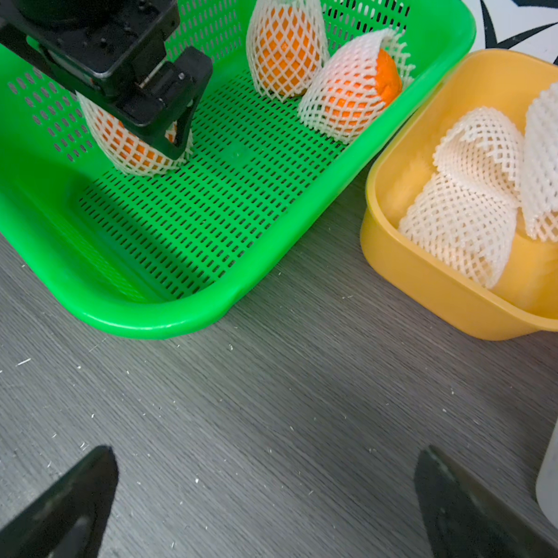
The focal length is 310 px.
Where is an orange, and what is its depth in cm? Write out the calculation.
Pixel: (288, 56)
Edge pixels: (257, 53), (318, 48)
Apparent size = sqrt((318 - 257)^2 + (53 - 48)^2) = 61 px
Actual size ≈ 5.9 cm
Depth = focal length * actual size / apparent size = 310 * 5.9 / 61 = 30.0 cm
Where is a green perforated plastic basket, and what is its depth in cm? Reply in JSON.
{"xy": [146, 252], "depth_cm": 26.8}
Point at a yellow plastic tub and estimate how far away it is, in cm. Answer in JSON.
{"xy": [555, 291], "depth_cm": 23.0}
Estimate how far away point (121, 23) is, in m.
0.17
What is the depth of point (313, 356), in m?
0.23
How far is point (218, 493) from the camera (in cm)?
19.8
